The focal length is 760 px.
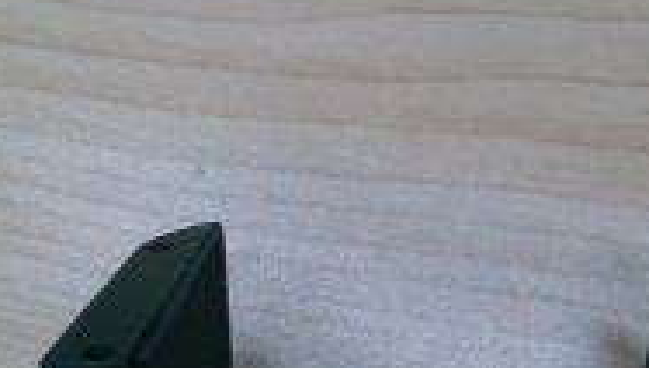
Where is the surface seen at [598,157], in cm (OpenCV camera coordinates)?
(4.8, -0.4, 12.9)

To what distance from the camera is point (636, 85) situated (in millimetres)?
137

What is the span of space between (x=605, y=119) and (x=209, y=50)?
74 millimetres

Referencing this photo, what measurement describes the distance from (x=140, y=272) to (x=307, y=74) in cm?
6.9

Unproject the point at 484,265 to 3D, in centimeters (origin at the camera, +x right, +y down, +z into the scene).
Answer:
(2.6, 1.3, 11.9)

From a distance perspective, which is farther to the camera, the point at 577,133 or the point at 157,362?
the point at 577,133

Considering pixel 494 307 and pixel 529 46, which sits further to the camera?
pixel 529 46

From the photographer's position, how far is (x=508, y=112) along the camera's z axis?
0.443 feet

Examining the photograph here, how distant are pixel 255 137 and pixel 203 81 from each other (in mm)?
16

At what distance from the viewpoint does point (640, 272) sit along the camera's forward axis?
11.6cm

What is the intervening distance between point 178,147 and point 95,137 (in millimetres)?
15

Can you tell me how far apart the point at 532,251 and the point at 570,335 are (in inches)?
0.60

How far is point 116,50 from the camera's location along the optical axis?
149 mm

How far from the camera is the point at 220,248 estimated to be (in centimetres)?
9.4

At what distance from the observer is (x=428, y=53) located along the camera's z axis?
5.67 inches

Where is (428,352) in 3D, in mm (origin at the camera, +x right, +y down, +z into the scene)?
(16, 25, 112)

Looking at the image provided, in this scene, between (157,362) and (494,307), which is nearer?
(157,362)

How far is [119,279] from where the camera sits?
3.20 inches

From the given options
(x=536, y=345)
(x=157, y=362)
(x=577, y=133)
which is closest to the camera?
(x=157, y=362)

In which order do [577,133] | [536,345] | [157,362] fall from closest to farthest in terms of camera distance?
[157,362] → [536,345] → [577,133]

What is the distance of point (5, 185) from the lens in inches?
5.25

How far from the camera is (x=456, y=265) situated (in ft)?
0.392
